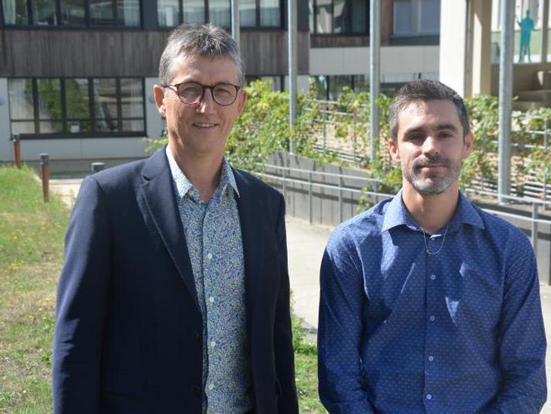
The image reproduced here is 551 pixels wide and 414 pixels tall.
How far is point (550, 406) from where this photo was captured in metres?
5.77

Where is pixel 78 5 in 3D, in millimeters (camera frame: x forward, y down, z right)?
(28589, -6509, -6374)

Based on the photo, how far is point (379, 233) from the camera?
9.91 feet

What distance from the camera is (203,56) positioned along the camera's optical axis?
9.21ft

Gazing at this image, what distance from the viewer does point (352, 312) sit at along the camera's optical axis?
297 cm

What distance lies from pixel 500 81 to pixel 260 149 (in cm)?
674

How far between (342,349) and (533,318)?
25.1 inches

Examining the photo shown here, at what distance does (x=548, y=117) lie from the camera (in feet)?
31.9

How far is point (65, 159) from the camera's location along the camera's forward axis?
2910 centimetres

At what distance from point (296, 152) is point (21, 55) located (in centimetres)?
1553

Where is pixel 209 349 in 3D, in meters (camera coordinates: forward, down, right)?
(2.85, 0.46, -0.21)

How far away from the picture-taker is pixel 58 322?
109 inches

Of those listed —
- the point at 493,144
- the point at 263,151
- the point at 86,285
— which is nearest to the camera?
the point at 86,285

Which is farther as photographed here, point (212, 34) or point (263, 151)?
point (263, 151)

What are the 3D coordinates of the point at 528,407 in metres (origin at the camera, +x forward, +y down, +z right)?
(2.86, 0.64, 0.81)

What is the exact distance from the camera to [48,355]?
659cm

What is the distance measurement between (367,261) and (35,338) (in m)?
4.67

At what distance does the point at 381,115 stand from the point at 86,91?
18248mm

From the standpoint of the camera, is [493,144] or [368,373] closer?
[368,373]

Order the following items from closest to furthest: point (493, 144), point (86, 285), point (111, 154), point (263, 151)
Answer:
point (86, 285) → point (493, 144) → point (263, 151) → point (111, 154)

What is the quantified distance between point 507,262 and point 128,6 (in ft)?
90.7

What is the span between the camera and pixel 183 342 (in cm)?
277

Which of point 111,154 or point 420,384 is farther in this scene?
point 111,154
